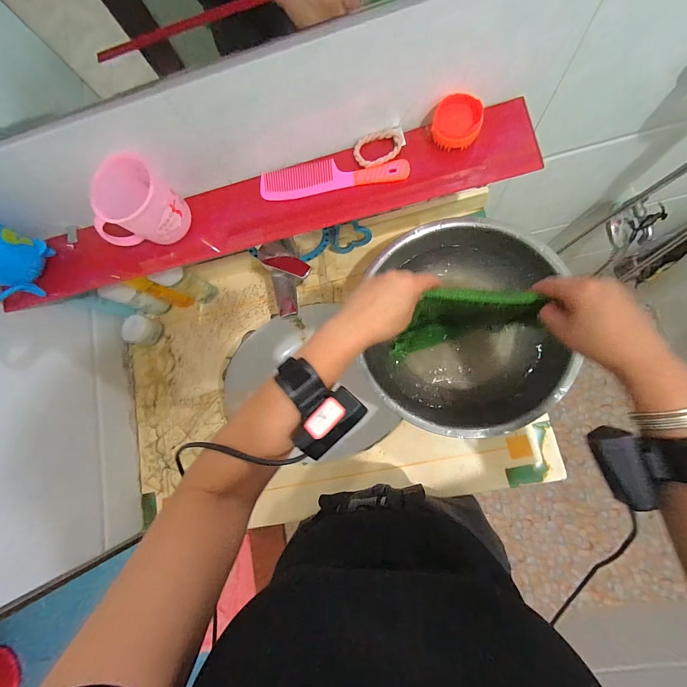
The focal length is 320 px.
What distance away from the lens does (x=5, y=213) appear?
0.42 meters

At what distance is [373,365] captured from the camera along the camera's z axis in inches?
22.73

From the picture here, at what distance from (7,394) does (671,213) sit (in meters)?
1.69

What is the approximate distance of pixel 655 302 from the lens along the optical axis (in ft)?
3.79

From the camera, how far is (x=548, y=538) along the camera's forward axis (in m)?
1.21

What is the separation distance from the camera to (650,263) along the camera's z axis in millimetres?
1124

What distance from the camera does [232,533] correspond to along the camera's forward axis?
10.82 inches

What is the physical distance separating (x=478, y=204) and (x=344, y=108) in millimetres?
336

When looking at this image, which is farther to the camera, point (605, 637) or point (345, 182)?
point (605, 637)

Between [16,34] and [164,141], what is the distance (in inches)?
21.55

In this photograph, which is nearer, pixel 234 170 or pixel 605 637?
pixel 234 170

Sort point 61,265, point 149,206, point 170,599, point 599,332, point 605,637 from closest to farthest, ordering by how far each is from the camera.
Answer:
point 170,599 → point 599,332 → point 149,206 → point 61,265 → point 605,637

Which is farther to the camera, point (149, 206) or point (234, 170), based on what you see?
point (234, 170)

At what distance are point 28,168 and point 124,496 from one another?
565mm

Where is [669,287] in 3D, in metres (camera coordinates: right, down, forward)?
(1.112, -0.192, 1.093)

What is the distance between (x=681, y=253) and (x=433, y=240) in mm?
1017

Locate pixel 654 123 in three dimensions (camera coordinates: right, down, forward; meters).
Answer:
(0.504, -0.356, 0.520)

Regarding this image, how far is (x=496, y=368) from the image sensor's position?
55.3 centimetres

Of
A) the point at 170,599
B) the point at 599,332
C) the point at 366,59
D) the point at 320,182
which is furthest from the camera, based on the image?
the point at 320,182

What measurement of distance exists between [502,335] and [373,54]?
44.5cm

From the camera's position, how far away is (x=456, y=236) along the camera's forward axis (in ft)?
1.91

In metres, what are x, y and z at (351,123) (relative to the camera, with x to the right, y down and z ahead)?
(0.011, -0.278, 0.405)

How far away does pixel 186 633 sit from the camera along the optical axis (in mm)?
218
